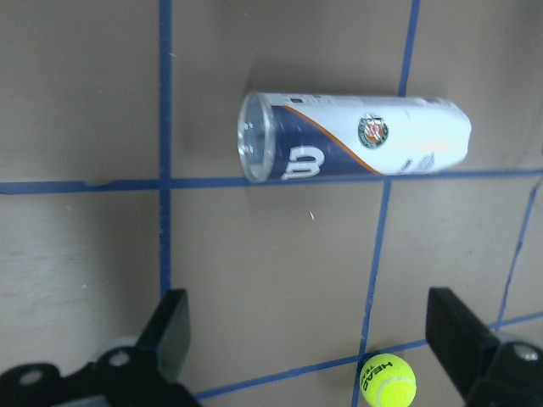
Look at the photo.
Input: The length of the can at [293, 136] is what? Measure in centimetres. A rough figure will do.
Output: 22
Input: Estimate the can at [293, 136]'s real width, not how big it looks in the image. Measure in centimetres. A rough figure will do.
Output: 7
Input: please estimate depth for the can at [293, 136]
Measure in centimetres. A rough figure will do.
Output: 30
